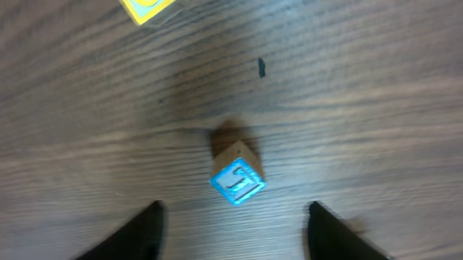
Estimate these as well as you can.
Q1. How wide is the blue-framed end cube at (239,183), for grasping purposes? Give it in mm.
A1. Approximately 30 millimeters.

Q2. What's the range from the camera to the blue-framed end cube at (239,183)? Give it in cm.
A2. Approximately 16.4 centimeters.

